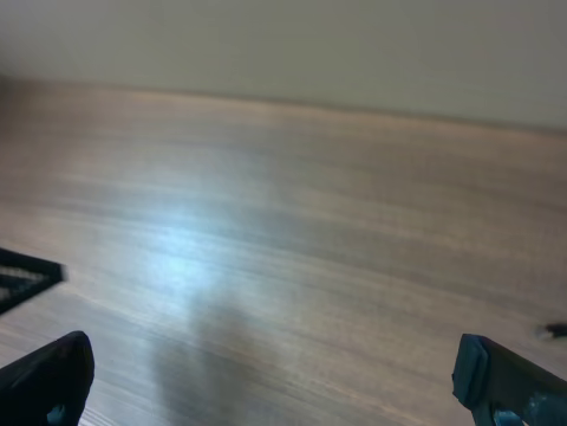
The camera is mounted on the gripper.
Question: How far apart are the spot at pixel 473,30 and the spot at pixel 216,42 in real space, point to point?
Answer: Around 32.5 centimeters, point to point.

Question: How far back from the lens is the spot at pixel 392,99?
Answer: Roughly 53.5 centimeters from the viewpoint.

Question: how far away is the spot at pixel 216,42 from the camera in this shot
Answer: Its depth is about 53.3 centimeters.

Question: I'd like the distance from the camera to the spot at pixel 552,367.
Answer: It's 39.4 centimeters away.

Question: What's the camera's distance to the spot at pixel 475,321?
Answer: Depth: 42.8 centimeters.

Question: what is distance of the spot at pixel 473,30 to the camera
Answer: Around 39.5 centimeters.

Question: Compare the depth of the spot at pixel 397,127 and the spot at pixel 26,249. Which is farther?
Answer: the spot at pixel 26,249

